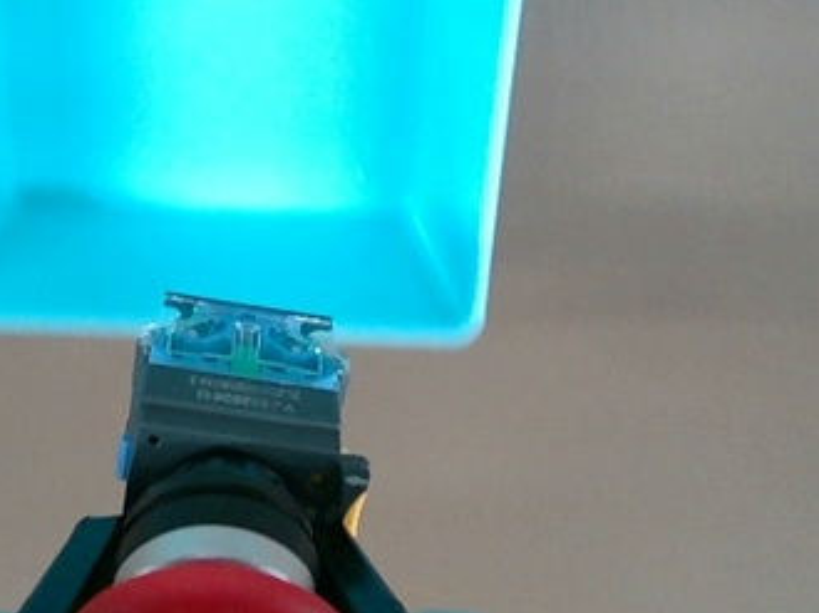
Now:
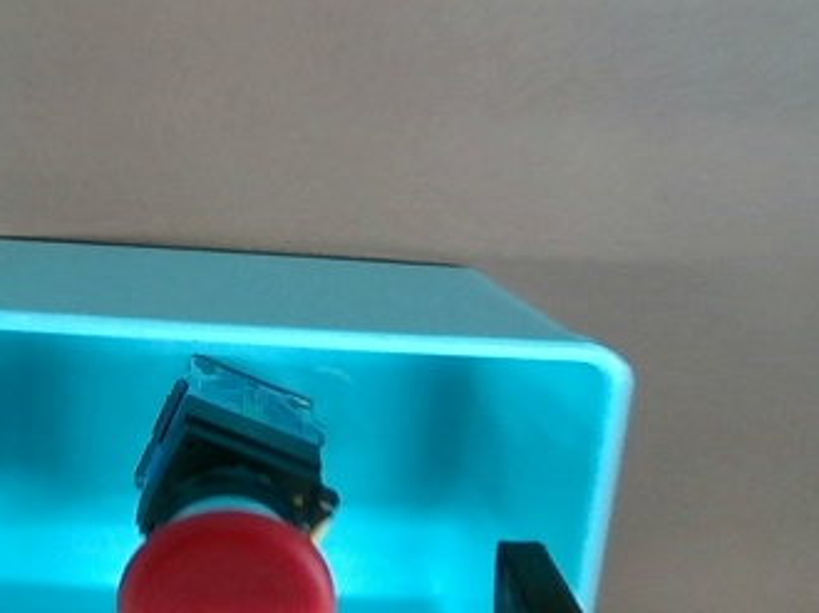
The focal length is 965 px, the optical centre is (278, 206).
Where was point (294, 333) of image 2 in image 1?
out of view
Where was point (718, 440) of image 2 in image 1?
[650, 74]
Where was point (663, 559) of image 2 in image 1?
[604, 183]
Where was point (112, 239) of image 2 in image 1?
out of view
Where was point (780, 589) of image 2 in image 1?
[706, 211]
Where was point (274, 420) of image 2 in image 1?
moved
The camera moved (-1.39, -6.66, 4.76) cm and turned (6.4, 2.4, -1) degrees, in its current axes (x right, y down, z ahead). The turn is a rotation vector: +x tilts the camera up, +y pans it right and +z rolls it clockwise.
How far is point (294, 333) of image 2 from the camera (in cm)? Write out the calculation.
Match in image 1: out of view, so can't triangulate
Estimated depth ≈ 16.3 cm
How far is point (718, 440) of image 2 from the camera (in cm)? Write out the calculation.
Match in image 1: (650, 74)
Lens distortion: small
Without the rotation = (650, 74) rotated by (-6.4, -2.4, 1) degrees = (603, 190)
Disparity in y = 190 − 440 = -250 px
Pixels from centre = 190 − 206 = -16 px
Depth = (focal length × move down − pixels from centre × move ahead) / disparity = (965 × (-6.66) − (-16) × 4.76) / (-250) = (-6426.9 − (-76.16)) / (-250) = -6350.74 / (-250) = 25.4 cm
